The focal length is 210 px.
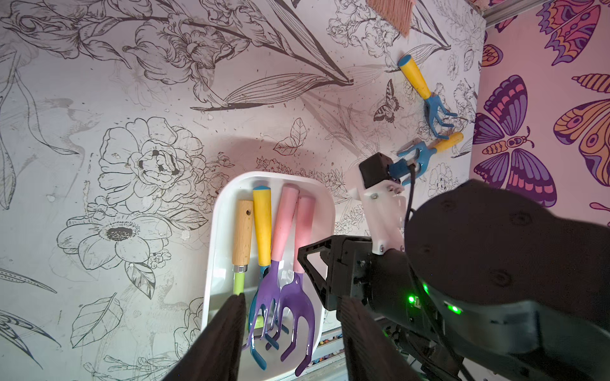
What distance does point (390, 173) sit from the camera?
208mm

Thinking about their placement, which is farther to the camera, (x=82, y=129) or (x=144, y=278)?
(x=144, y=278)

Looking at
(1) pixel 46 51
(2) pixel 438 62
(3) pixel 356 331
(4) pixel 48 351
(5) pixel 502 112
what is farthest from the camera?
(5) pixel 502 112

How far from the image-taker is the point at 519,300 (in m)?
0.08

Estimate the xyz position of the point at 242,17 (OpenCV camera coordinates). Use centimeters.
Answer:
(-8.3, -21.4, 27.6)

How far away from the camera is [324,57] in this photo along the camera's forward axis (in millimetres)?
344

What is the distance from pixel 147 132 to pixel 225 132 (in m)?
0.09

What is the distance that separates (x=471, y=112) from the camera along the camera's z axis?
0.59m

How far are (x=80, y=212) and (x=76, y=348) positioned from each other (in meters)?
0.14

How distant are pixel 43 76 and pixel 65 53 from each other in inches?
1.14

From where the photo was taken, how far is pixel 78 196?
210 millimetres

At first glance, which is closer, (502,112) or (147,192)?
(147,192)

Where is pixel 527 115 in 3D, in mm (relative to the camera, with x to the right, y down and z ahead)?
(552, -176, 559)

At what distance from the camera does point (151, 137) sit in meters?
0.24

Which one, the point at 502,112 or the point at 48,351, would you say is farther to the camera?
the point at 502,112

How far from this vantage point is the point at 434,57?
1.607ft

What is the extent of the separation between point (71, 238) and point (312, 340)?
295 millimetres

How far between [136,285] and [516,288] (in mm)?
326

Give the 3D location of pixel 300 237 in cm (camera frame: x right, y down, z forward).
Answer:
(-0.8, 6.2, 30.5)

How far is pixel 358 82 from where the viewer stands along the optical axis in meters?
0.38

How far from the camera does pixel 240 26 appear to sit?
0.904 ft

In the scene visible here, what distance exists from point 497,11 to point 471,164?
379 mm

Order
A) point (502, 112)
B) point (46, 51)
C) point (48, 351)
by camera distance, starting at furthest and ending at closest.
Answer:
point (502, 112), point (48, 351), point (46, 51)
